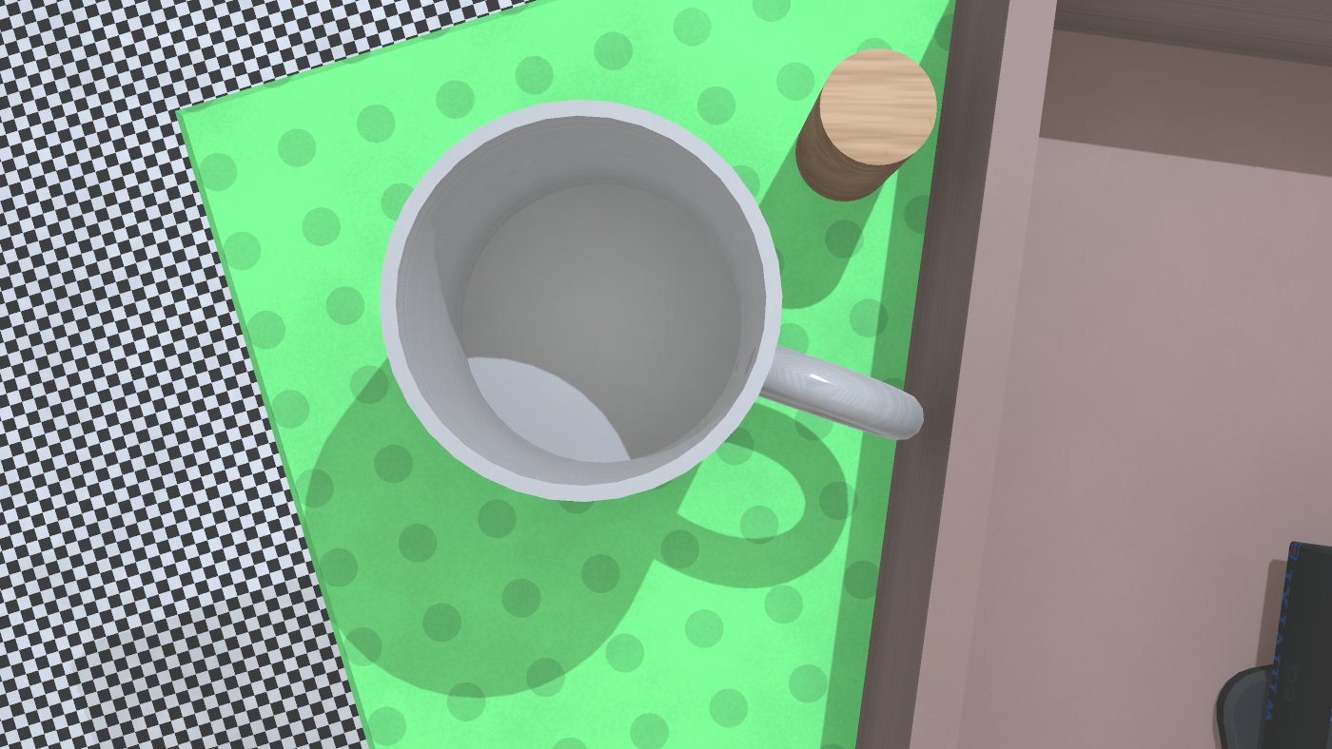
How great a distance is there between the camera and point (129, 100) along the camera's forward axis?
1.164m

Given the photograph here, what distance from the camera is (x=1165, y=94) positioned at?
0.401 meters

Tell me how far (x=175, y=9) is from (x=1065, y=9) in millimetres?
918

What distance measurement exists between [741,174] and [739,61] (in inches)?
1.11

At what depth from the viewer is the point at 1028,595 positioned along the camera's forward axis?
399 millimetres

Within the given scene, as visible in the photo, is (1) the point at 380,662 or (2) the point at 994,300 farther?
(1) the point at 380,662

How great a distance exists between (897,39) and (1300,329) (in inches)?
4.82

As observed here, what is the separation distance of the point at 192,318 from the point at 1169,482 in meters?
0.895

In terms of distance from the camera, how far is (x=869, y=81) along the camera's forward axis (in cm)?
33.9

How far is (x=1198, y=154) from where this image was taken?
40.1 centimetres

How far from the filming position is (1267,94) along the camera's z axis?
1.315 feet

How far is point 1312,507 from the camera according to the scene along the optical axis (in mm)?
400

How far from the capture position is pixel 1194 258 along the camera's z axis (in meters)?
0.400

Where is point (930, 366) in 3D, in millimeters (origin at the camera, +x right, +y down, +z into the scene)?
(60, -2, 365)

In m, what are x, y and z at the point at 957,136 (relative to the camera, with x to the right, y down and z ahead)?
(0.067, -0.055, 0.372)

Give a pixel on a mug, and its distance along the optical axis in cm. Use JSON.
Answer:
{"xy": [597, 306], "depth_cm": 39.9}

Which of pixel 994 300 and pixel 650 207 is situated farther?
pixel 650 207
